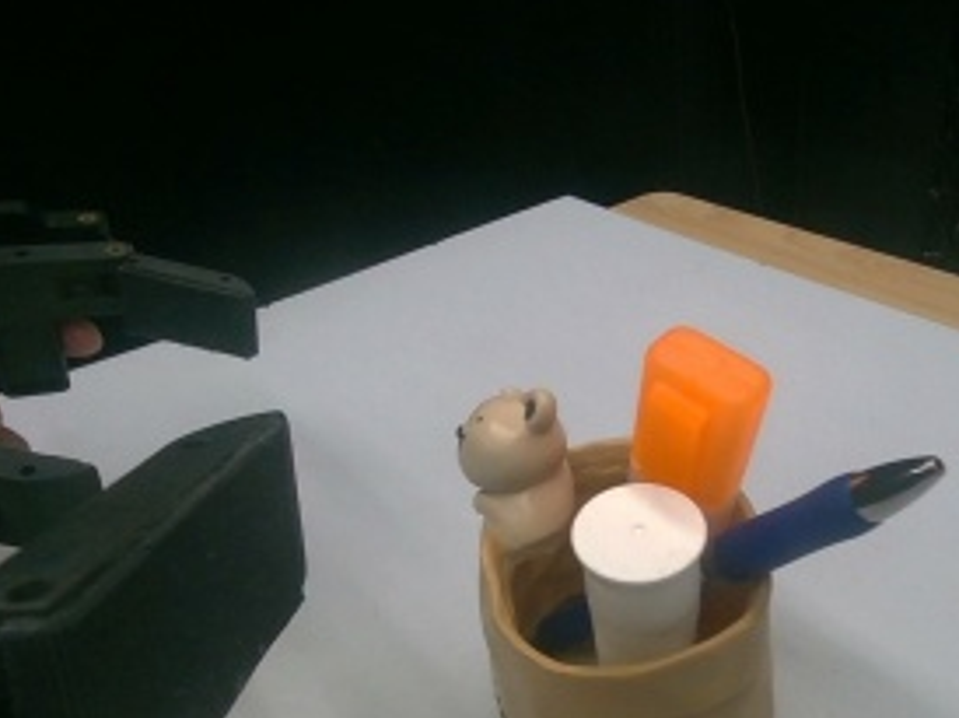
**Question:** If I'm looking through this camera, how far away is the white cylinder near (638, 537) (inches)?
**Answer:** Approximately 6.0 inches.

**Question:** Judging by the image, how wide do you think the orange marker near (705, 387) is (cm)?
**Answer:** 2.5 centimetres or so.

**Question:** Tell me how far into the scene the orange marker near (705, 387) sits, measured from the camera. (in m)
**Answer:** It's 0.154 metres away.

